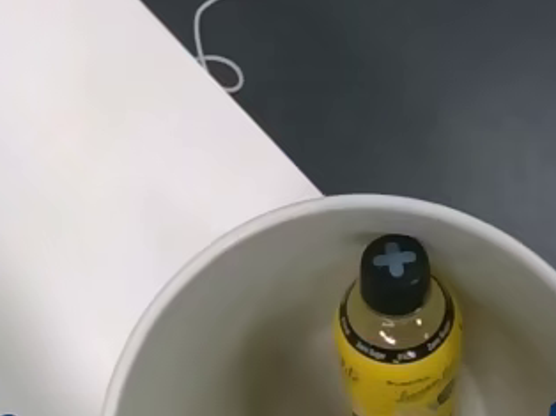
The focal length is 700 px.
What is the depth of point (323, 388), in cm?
49.0
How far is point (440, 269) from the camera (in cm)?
34.4
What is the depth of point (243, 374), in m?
0.434
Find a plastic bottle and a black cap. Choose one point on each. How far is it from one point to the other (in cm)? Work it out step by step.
Plastic bottle: pixel (397, 338), depth ≈ 30.9 cm
Black cap: pixel (393, 277), depth ≈ 28.6 cm
Difference across the image ≈ 2.9 cm
Depth difference = 30.9 - 28.6 = 2.3 cm
Distance = √(difference across the image² + depth difference²) = √(2.9² + 2.3²) = 3.7 cm
